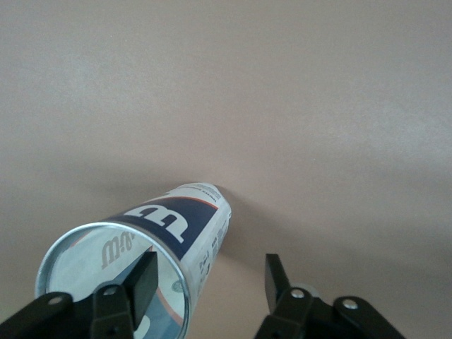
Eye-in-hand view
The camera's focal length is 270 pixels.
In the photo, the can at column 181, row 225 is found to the left of the gripper.
